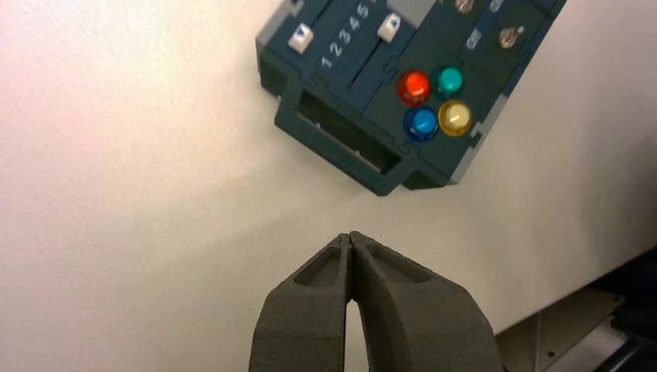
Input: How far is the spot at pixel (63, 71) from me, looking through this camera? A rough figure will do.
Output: around 33 centimeters
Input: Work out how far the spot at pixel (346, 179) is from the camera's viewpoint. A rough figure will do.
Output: around 38 centimeters
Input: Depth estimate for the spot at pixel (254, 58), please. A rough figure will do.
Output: around 37 centimeters
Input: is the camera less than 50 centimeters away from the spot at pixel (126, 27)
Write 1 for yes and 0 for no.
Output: 1
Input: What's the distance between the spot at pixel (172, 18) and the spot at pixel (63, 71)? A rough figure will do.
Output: around 12 centimeters
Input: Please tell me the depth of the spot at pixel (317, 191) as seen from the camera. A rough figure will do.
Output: around 37 centimeters
